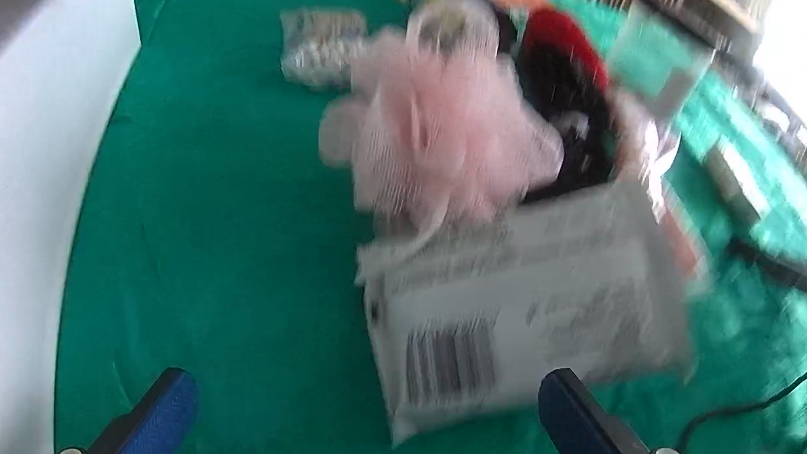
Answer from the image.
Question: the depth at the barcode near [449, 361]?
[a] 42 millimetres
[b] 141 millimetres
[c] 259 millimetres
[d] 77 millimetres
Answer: b

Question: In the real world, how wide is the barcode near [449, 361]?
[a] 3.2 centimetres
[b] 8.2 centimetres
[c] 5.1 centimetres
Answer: a

